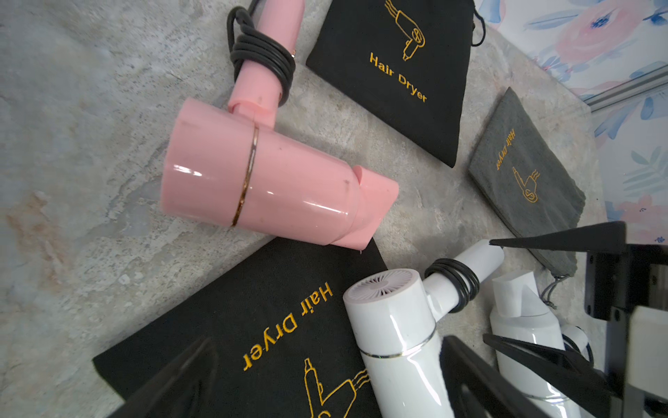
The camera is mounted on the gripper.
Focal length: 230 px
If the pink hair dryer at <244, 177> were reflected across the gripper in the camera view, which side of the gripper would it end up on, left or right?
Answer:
Right.
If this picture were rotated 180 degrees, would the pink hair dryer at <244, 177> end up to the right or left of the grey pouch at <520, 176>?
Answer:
Right.
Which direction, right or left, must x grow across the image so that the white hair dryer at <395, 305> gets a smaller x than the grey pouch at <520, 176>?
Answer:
Right.
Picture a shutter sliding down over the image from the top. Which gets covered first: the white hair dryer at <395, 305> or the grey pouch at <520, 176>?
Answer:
The grey pouch.
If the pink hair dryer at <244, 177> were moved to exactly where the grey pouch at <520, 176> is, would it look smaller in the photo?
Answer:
Yes.
